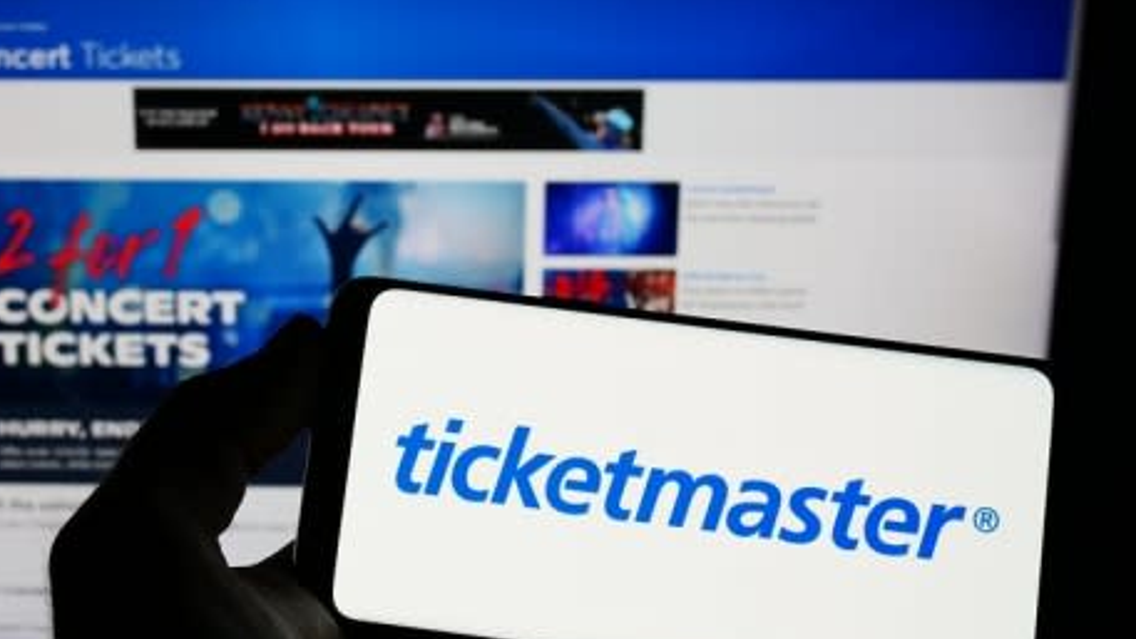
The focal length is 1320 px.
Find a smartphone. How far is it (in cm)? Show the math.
Pixel: (677, 488)
Opposite edges: (311, 436), (1042, 533)
Size in the image = sqrt((1042 - 311)^2 + (533 - 436)^2) = 737 px
Physical size ≈ 17.1 cm
Depth = focal length * physical size / size in the image = 1320 * 17.1 / 737 = 30.6 cm
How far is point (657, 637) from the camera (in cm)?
30.9
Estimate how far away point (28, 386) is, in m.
0.449
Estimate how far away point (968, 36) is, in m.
0.420
